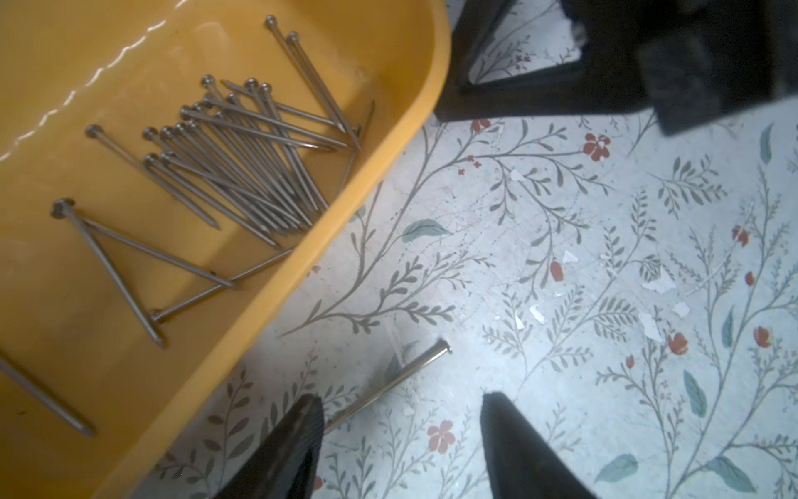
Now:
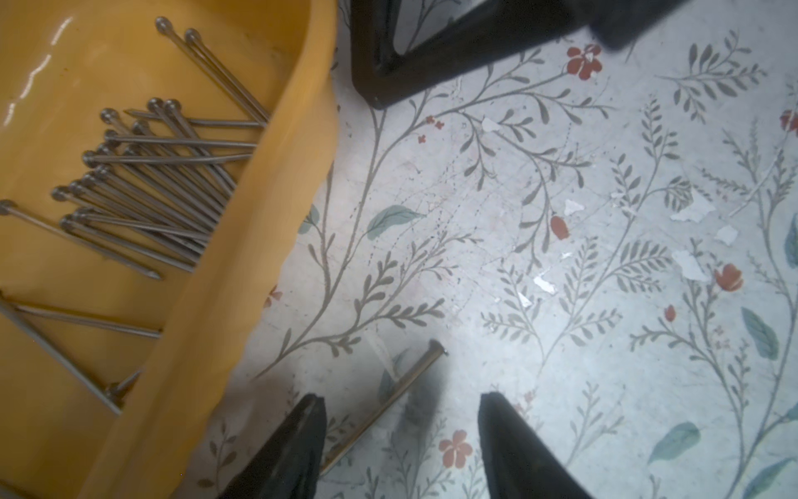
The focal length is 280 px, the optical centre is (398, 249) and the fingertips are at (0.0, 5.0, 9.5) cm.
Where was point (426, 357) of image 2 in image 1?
[431, 351]
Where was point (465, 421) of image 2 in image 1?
[453, 413]
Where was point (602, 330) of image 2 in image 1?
[575, 362]
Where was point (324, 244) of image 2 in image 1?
[365, 236]
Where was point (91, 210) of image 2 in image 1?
[173, 154]
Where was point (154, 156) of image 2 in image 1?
[239, 125]
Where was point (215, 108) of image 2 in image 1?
[297, 100]
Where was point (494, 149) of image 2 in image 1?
[516, 196]
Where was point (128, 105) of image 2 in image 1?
[225, 77]
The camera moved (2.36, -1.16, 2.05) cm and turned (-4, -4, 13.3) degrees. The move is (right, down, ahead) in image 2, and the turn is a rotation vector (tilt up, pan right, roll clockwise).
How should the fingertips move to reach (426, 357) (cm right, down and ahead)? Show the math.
Match in image 1: (431, 351)
Lens distortion: small
Without the rotation = (431, 351) rotated by (4, 4, -13.3) degrees = (470, 318)
Parallax in x = 470 - 426 = 44 px
Pixels from centre = 470 - 398 = 72 px
Depth = (focal length · move right - pixels from centre · move ahead) / parallax = (280 · 2.36 - 72 · 2.05) / 44 = (660.8 - 147.6) / 44 = 513.2 / 44 = 11.7 cm
Right of the camera ≈ 1.2 cm
Down from the camera ≈ 4.3 cm
Offset = (right, down, depth) - fingertips = (1.2, 4.3, 11.7) - (0.0, 5.0, 9.5) = (1.2, -0.7, 2.2) cm
Would the fingertips close on that exact spot? no
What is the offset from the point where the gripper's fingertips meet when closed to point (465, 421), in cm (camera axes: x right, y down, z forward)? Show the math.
Match in image 1: (453, 413)
Lens distortion: small
Without the rotation = (453, 413) rotated by (4, 4, -13.3) degrees = (505, 372)
Parallax in y = 372 - 421 = -49 px
Pixels from centre = 372 - 249 = 123 px
Depth = (focal length · move down - pixels from centre · move ahead) / parallax = (280 · (-1.16) - 123 · 2.05) / (-49) = (-324.8 - 252.15) / (-49) = -576.95 / (-49) = 11.8 cm
Right of the camera ≈ 2.8 cm
Down from the camera ≈ 6.8 cm
Offset = (right, down, depth) - fingertips = (2.8, 6.8, 11.8) - (0.0, 5.0, 9.5) = (2.8, 1.8, 2.3) cm
Would the fingertips close on that exact spot? no
